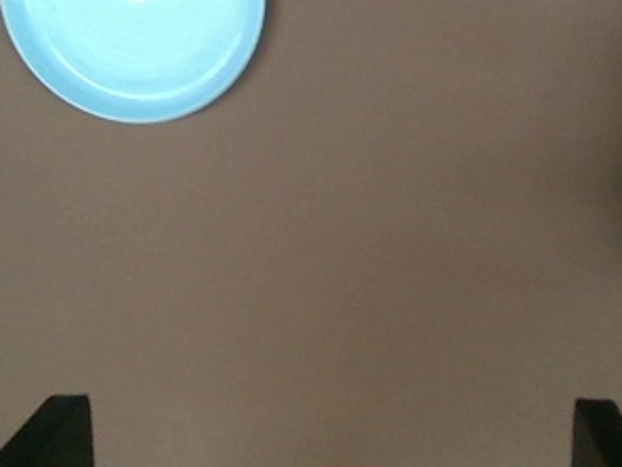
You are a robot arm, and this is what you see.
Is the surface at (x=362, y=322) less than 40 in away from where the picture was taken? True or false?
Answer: true
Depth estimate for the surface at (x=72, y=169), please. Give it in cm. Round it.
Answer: about 63 cm
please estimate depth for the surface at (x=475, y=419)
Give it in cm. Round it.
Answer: about 68 cm
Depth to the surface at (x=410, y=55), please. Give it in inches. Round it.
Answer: about 23 in
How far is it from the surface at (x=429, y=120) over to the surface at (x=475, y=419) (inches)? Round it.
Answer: about 10 in
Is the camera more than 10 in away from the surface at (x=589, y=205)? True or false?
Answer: true
